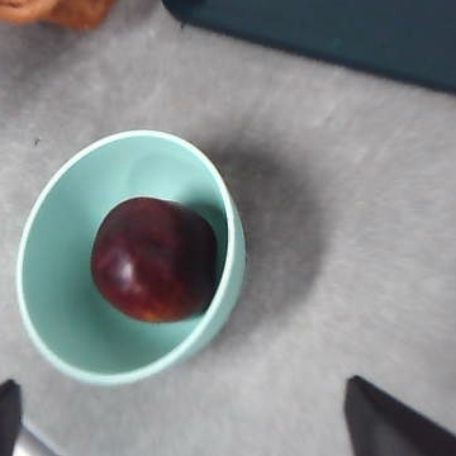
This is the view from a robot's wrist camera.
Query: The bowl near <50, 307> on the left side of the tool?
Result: Yes
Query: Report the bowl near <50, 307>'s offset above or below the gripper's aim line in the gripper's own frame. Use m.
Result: 0.055 down
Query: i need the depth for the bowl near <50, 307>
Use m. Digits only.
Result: 0.288
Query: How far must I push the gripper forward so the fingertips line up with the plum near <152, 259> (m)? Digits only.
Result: 0.131
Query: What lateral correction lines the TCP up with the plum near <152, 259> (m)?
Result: 0.013 left
